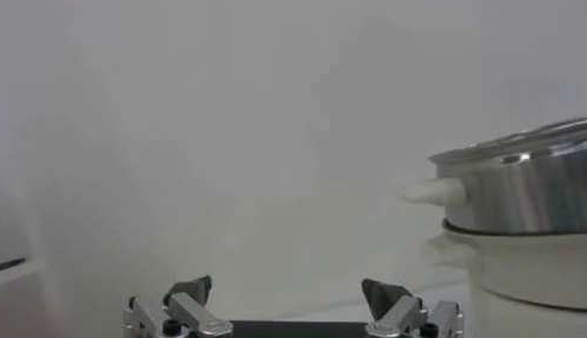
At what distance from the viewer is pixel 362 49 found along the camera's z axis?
0.663m

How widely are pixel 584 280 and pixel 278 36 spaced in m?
0.550

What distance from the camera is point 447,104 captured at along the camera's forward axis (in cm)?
64.8

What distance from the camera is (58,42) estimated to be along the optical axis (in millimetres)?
721

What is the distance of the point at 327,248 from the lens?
67.5 cm

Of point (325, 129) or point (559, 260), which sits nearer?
point (559, 260)

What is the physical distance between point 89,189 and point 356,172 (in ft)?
1.639

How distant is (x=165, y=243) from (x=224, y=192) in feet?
0.496

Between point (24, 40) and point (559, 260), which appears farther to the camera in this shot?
point (24, 40)

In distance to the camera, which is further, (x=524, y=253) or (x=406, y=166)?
(x=406, y=166)

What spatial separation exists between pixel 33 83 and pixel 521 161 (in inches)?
31.93

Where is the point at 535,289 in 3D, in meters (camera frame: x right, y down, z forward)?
(0.194, 0.097, 0.316)

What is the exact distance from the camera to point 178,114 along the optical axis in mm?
699

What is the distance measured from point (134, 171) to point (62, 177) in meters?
0.152

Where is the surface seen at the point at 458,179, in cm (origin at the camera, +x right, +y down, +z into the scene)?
(14.9, 1.0, 36.0)

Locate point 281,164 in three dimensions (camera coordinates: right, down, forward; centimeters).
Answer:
(-2.2, -0.8, 68.1)

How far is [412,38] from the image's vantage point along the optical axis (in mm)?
653

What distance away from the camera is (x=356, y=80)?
2.181 feet

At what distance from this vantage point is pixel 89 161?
721mm

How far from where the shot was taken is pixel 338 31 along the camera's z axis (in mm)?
666

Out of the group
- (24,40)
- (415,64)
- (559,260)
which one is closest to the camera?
(559,260)

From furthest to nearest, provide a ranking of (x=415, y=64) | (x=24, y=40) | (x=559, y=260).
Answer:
1. (x=24, y=40)
2. (x=415, y=64)
3. (x=559, y=260)

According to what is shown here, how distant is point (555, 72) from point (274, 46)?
0.443 meters
